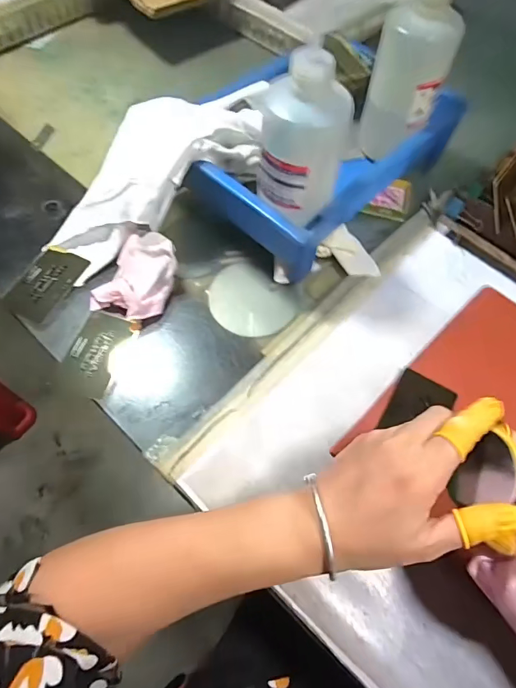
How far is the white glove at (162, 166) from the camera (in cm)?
43.8
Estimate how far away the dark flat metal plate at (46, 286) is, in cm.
44.0
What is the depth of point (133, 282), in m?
0.412
